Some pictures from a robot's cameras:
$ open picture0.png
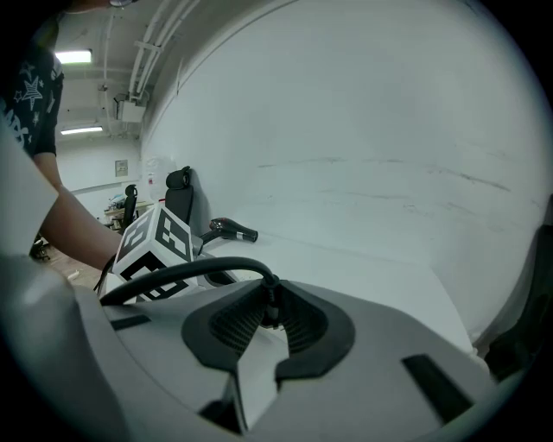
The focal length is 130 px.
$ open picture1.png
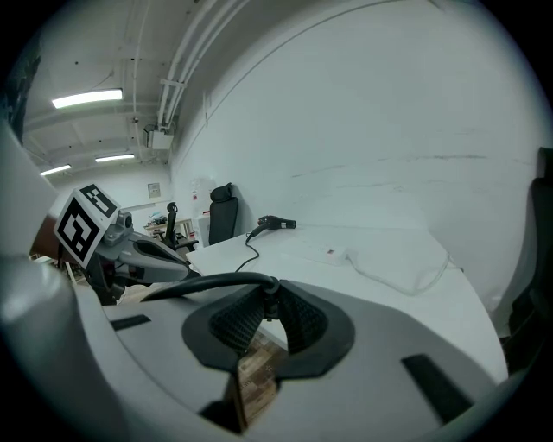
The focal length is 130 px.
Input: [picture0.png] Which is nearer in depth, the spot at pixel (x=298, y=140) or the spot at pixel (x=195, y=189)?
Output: The spot at pixel (x=298, y=140).
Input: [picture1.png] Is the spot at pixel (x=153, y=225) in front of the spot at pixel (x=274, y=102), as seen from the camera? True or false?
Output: False.
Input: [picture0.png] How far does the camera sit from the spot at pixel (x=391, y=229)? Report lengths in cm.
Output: 32.4 cm.
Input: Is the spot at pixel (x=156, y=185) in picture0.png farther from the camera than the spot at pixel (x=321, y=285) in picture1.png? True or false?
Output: True.
